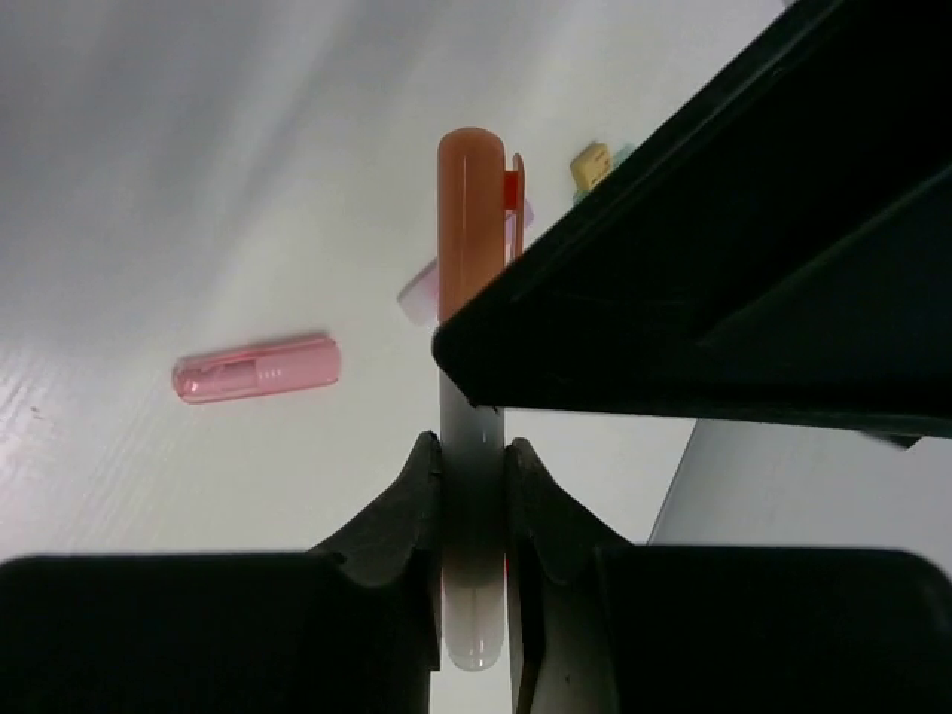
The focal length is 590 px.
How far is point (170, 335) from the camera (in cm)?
27.7
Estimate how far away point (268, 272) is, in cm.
30.2
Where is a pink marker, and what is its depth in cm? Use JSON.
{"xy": [305, 363], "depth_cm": 31.6}
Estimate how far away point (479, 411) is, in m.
0.119
